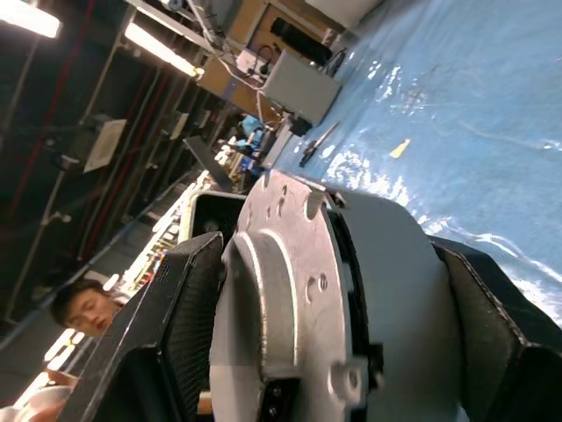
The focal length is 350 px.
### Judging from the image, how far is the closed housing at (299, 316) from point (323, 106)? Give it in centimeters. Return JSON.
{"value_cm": 82.8}

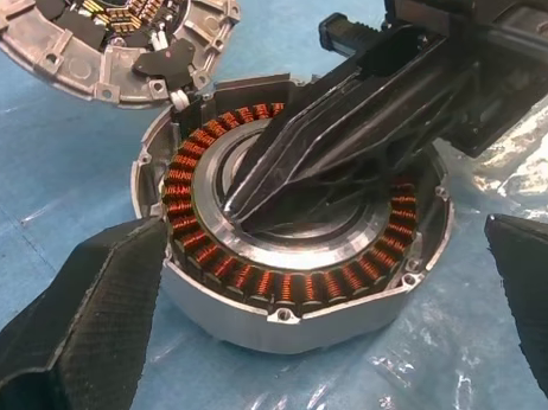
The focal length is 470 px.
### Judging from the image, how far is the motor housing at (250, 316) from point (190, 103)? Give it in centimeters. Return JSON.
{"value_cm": 7.5}

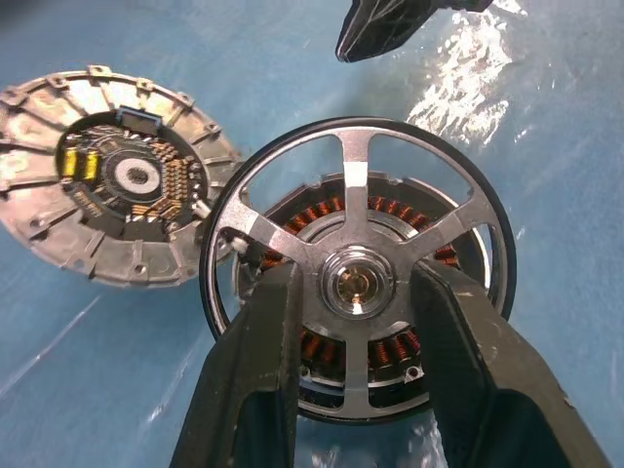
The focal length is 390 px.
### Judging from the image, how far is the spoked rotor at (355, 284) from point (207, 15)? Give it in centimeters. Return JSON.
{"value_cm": 33.1}

